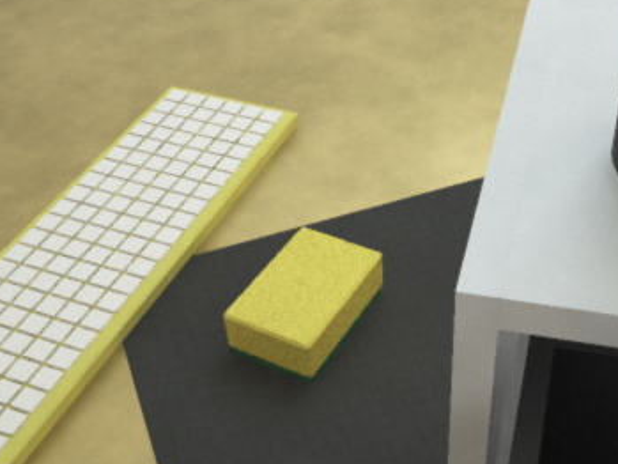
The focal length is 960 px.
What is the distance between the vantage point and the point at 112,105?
91.3cm

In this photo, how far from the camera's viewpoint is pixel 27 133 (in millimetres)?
886

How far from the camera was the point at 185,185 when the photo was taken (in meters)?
0.78

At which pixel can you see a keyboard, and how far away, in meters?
[54, 303], 0.689 meters

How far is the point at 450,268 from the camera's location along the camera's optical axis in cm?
71.1

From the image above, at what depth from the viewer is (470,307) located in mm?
260

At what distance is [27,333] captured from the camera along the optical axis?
672mm

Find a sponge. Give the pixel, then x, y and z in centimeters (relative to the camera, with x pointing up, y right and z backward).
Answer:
[305,305], at (-4.9, -0.2, -64.0)

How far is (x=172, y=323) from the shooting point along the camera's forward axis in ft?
2.26

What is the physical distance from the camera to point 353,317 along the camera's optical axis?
26.08 inches
